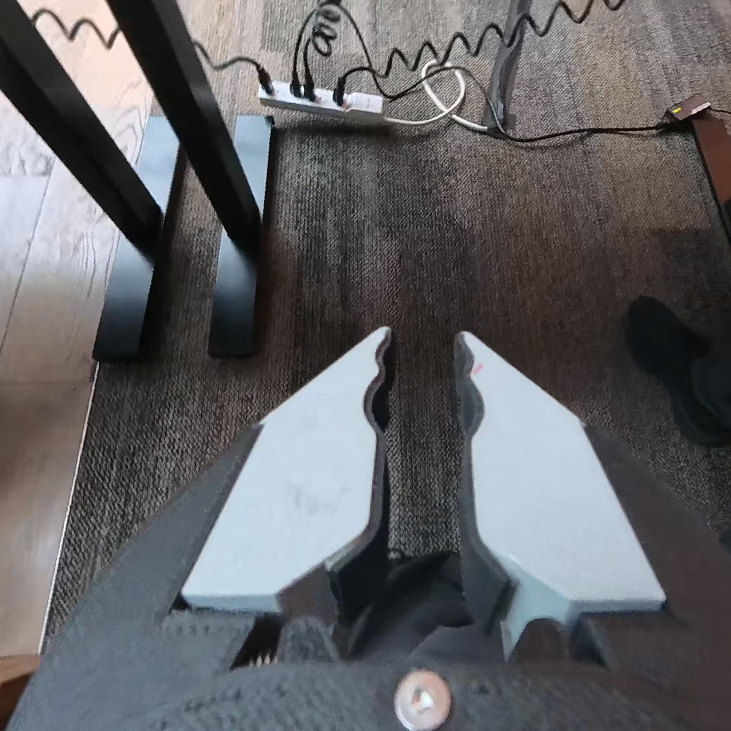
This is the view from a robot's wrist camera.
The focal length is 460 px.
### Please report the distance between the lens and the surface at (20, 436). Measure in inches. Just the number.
33.9

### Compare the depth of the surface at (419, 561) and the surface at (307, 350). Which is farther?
surface at (307, 350)

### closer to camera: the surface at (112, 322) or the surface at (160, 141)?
surface at (112, 322)

